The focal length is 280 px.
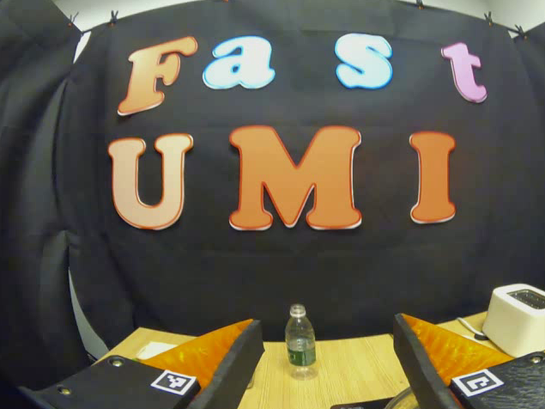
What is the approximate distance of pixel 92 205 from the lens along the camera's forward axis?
794 millimetres

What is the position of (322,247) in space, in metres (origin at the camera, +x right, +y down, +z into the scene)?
(0.138, 0.141, 0.761)

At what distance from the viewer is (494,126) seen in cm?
60.5

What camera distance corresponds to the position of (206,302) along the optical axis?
792mm

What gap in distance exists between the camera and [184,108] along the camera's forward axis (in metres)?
0.752

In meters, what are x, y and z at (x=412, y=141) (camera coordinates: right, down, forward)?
(0.403, -0.208, 0.704)

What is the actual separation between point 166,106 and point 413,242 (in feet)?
2.867

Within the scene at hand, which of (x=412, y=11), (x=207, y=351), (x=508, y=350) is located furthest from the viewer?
(x=412, y=11)

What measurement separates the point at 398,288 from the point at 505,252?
0.363m

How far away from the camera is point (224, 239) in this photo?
0.773m

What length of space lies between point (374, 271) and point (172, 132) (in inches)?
29.82

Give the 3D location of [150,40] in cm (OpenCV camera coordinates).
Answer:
(-46.7, -62.7, 73.8)

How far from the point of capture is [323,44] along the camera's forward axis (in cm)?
72.9

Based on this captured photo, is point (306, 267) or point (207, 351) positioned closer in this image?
point (207, 351)

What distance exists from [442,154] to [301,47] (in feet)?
1.898

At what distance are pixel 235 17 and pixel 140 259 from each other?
0.951 m

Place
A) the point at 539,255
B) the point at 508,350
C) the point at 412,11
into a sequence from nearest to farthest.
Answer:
the point at 508,350, the point at 539,255, the point at 412,11

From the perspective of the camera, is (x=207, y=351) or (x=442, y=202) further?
(x=442, y=202)

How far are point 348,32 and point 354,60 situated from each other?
14.1cm

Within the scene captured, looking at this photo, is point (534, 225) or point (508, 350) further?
point (534, 225)

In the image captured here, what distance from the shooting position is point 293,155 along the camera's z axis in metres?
0.747

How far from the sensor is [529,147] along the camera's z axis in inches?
21.72

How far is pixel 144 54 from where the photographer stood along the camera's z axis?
2.425ft
